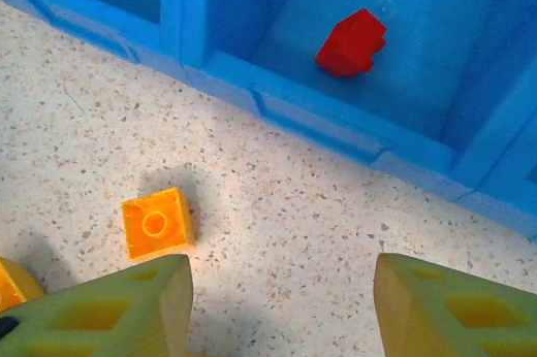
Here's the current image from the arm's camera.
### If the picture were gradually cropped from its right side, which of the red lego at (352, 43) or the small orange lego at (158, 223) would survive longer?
the small orange lego

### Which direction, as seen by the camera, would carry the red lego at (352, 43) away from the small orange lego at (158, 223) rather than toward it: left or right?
right

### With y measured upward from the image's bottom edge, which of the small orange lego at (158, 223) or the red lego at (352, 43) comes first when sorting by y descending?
the red lego

